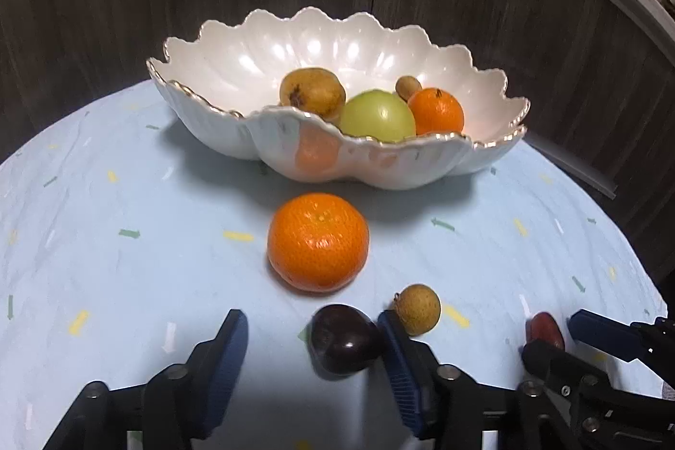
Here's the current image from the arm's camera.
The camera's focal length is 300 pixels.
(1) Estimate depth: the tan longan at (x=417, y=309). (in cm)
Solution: Roughly 11.4 centimetres.
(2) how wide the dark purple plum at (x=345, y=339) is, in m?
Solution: Roughly 0.028 metres.
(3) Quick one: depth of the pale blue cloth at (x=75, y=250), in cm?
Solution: Roughly 13.5 centimetres.
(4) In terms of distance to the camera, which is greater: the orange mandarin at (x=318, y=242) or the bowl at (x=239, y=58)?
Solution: The bowl.
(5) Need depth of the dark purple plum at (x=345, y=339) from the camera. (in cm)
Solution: Roughly 10.1 centimetres.
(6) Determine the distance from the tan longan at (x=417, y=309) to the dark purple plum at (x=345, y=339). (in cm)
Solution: Roughly 3.5 centimetres.
